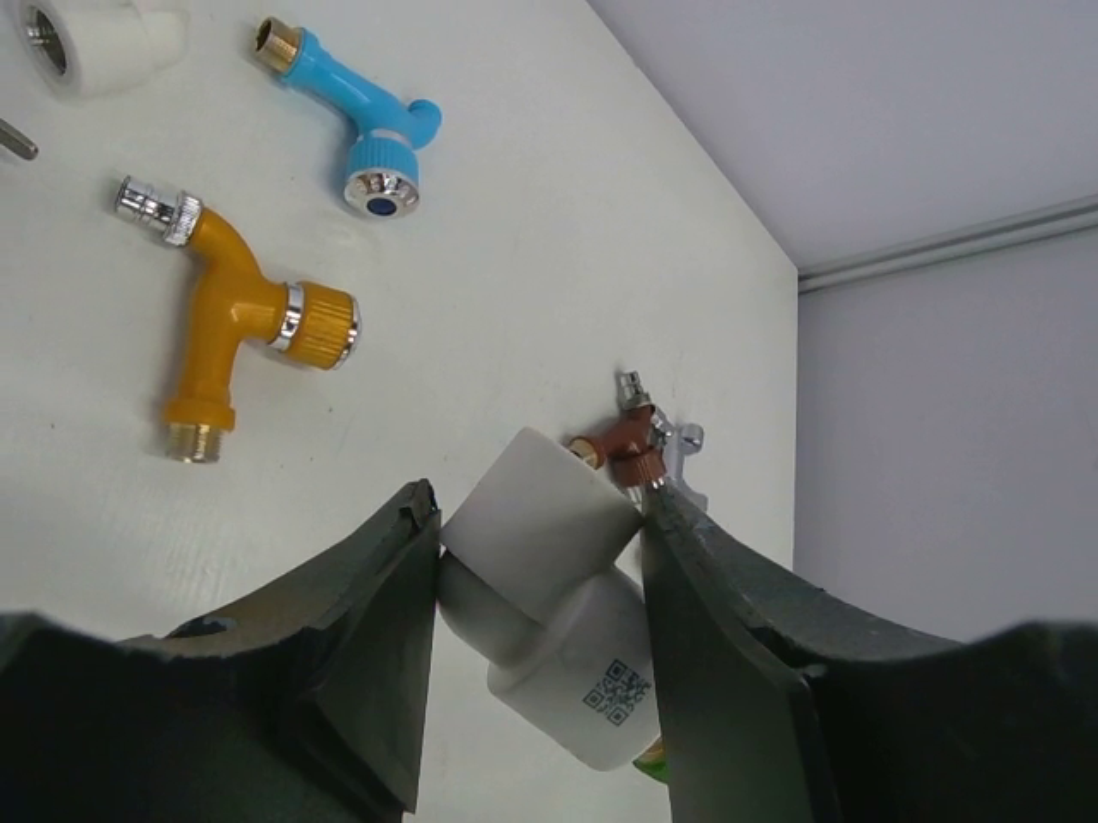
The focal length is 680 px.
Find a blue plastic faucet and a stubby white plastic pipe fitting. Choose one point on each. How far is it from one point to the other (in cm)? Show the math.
Blue plastic faucet: at (364, 126), depth ≈ 35.1 cm
Stubby white plastic pipe fitting: at (549, 626), depth ≈ 12.9 cm
Offset across the image ≈ 21.8 cm
Depth offset = 35.1 − 12.9 = 22.2 cm
Straight-line distance = √(offset across the image² + depth offset²) = √(21.8² + 22.2²) = 31.1 cm
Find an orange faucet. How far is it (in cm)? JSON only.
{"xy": [242, 309], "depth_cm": 28.0}
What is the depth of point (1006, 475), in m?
0.710
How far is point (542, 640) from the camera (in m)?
0.129
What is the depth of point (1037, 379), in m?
0.719
